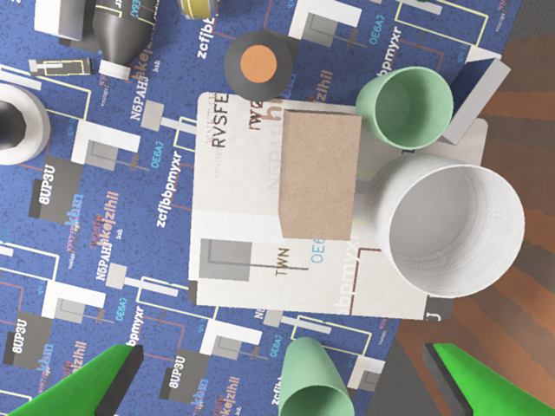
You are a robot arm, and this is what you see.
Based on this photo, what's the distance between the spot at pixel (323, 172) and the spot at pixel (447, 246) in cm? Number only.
23
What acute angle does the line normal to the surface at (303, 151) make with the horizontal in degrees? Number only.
90
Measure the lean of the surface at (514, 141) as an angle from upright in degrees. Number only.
0
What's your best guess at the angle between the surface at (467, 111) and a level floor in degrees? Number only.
0
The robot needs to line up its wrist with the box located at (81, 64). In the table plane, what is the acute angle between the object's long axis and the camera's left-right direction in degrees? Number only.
2
